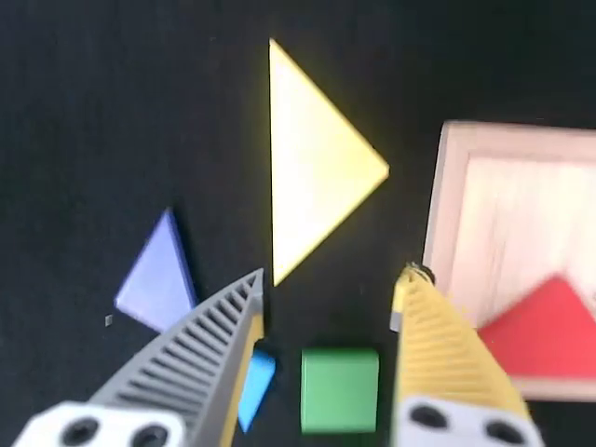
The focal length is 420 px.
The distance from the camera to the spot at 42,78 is 0.173m.
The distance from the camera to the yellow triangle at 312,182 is 0.180m.
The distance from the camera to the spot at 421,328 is 0.101m.
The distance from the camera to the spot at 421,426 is 0.074m.
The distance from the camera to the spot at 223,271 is 0.190m.
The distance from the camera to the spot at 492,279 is 0.183m.
